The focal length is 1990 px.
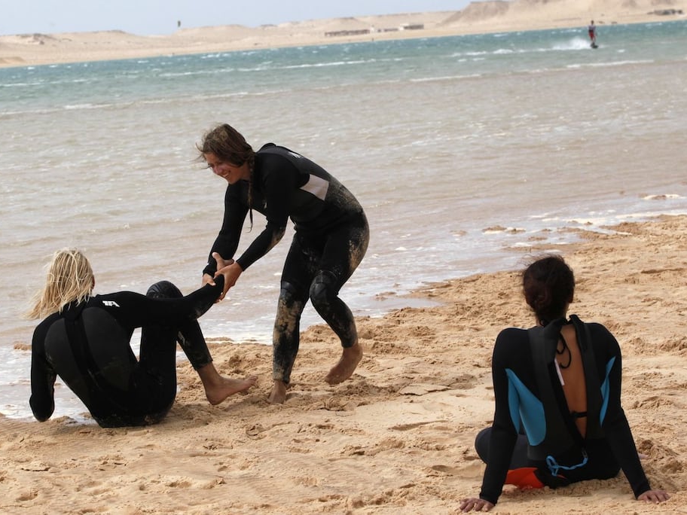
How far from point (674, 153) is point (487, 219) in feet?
25.5

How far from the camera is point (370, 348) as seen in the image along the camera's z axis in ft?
39.8

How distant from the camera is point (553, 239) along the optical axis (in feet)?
57.2

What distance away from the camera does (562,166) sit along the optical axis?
26.2 meters

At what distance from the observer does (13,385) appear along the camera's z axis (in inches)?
462

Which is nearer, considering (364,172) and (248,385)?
(248,385)

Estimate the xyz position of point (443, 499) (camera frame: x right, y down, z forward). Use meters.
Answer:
(0.36, 0.89, 7.27)

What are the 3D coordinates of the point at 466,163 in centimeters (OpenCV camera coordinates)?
(170, -129, 2743)

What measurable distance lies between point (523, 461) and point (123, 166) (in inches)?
943

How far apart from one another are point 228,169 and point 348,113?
3711 centimetres

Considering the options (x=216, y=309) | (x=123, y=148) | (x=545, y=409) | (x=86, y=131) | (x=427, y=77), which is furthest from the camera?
(x=427, y=77)

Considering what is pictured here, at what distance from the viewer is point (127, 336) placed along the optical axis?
953cm

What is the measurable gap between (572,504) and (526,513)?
23cm

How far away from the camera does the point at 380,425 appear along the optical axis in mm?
9334

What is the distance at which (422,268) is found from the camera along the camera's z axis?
53.0 ft

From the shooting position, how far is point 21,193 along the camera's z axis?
26.0m

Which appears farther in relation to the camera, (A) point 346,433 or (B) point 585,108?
(B) point 585,108

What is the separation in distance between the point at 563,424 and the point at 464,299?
279 inches

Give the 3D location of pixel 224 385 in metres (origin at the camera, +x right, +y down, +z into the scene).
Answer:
(-0.63, 0.68, 10.51)

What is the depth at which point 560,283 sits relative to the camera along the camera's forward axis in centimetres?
670

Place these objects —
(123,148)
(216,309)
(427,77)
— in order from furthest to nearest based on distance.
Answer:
1. (427,77)
2. (123,148)
3. (216,309)

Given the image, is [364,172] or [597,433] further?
[364,172]

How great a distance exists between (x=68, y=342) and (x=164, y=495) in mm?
1645
